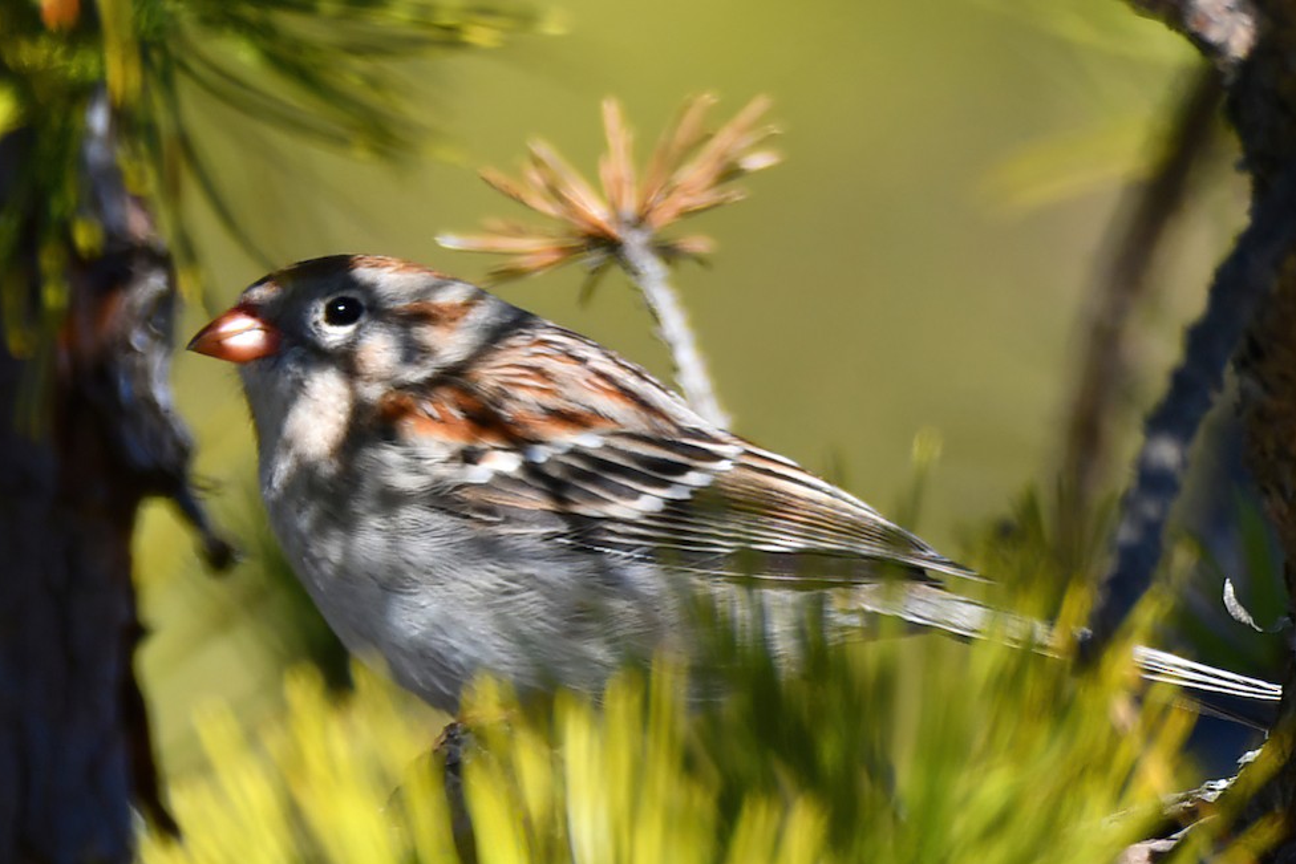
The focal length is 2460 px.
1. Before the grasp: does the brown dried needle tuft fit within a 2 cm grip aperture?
Nope.
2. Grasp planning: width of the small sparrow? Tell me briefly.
Just about 4.8 cm.
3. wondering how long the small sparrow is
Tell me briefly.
I make the small sparrow about 14.2 cm.
